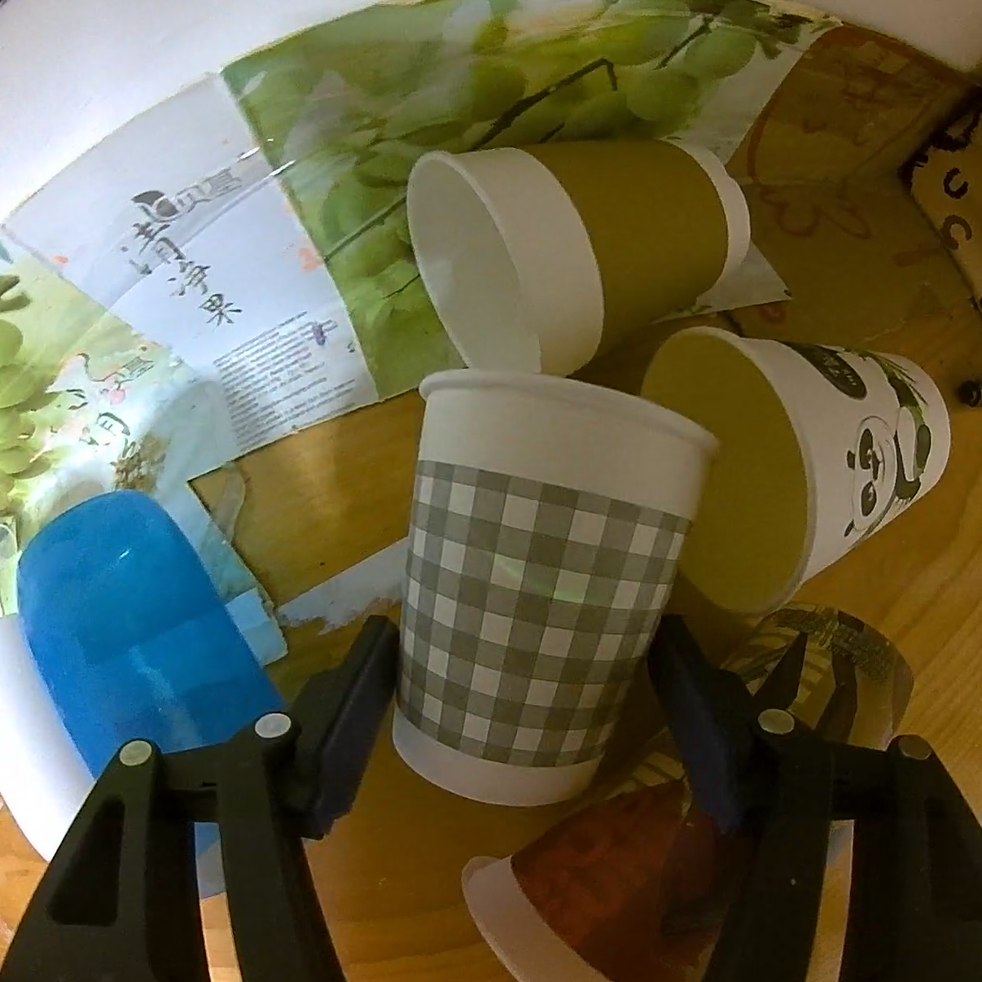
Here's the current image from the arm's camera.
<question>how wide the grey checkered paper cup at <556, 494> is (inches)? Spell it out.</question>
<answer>Two inches.</answer>
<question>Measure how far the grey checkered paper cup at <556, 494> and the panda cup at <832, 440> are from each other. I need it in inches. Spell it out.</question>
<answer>Two inches.</answer>
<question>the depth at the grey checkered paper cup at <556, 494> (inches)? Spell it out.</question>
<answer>Three inches.</answer>
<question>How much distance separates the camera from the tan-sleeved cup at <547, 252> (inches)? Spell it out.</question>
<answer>Four inches.</answer>
